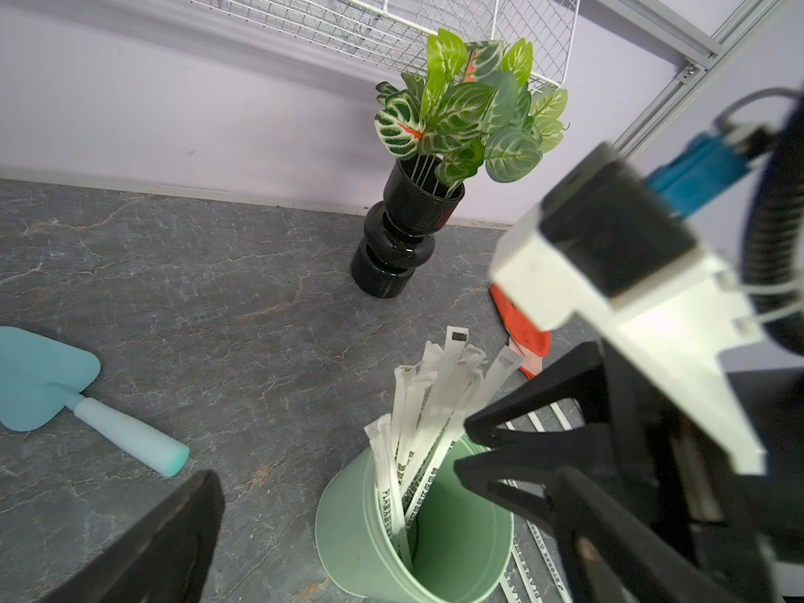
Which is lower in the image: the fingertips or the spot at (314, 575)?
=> the spot at (314, 575)
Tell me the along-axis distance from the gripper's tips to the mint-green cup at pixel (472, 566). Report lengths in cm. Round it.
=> approx. 7 centimeters
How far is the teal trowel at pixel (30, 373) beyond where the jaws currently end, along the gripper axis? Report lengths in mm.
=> approx. 176 millimeters
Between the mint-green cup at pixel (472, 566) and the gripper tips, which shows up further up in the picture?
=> the gripper tips
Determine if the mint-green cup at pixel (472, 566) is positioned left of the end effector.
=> no
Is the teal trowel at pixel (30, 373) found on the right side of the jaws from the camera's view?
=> no
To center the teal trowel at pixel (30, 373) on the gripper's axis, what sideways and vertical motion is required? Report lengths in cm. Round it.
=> 31 centimeters to the left and 10 centimeters down
